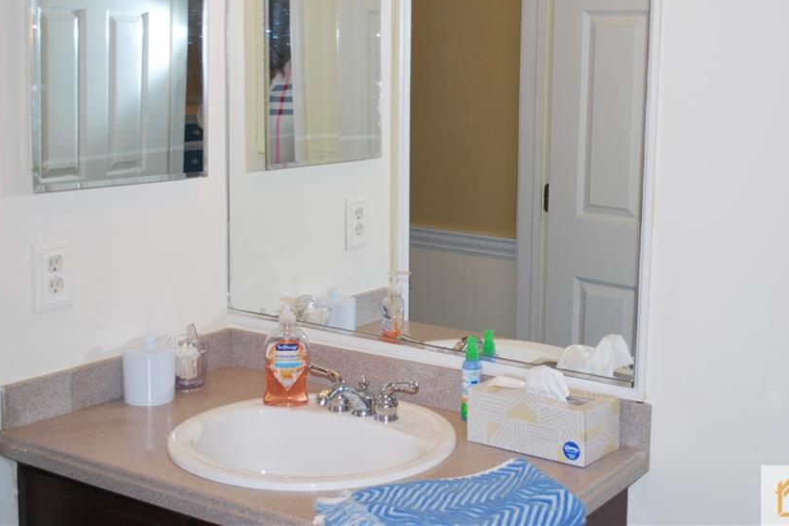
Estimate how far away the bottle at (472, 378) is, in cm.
205.6
